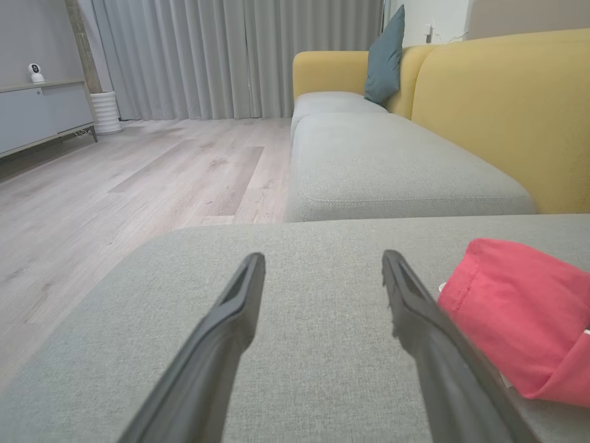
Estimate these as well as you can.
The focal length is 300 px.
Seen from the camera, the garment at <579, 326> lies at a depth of 7.2 inches.
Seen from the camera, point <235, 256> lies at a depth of 15.4 inches.
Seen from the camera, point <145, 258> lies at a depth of 16.4 inches.
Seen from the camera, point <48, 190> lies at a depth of 68.7 inches.
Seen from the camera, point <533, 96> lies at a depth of 27.1 inches.
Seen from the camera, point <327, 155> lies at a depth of 33.3 inches.
